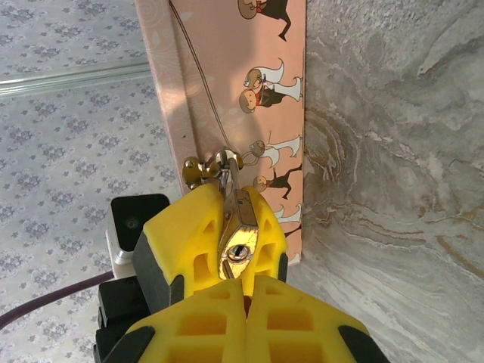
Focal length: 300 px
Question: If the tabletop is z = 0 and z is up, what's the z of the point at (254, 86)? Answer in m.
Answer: ~0.034 m.

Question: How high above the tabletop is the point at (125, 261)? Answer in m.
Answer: ~0.130 m.

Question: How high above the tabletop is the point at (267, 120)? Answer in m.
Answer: ~0.026 m.

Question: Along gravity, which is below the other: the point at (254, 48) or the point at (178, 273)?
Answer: The point at (254, 48).

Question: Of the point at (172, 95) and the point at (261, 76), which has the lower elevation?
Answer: The point at (261, 76).

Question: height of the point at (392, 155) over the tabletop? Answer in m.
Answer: ~0.000 m.

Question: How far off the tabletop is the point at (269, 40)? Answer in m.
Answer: ~0.023 m.

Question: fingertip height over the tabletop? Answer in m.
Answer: ~0.075 m.

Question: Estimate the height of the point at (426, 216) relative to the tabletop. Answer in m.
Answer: ~0.000 m.

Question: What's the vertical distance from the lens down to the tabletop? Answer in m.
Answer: ~0.088 m.

